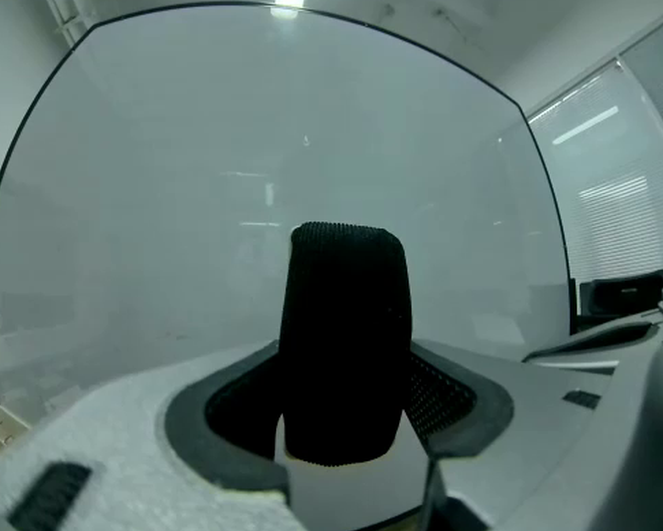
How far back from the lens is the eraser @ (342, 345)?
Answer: 3.6 inches.
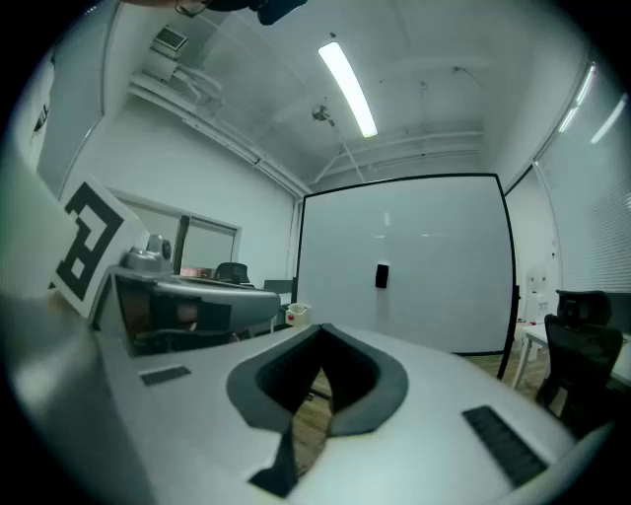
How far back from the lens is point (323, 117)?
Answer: 50.9 inches.
